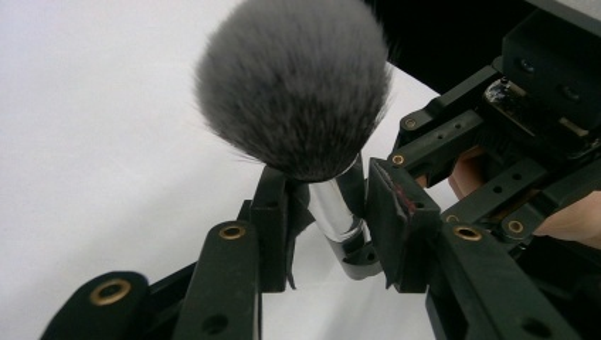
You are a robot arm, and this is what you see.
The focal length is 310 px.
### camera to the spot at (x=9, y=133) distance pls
Approx. 20.0 centimetres.

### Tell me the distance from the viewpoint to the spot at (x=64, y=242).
Approx. 17.1 centimetres.

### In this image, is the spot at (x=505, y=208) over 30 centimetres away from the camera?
Nope.

